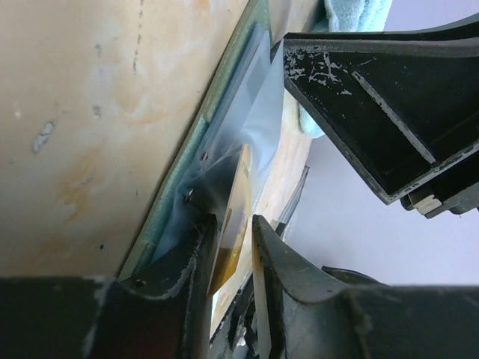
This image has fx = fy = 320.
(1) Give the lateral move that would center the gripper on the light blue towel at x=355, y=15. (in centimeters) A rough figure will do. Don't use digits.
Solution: Right by ten centimetres
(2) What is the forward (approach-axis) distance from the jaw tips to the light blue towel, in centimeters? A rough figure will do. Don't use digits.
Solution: Nineteen centimetres
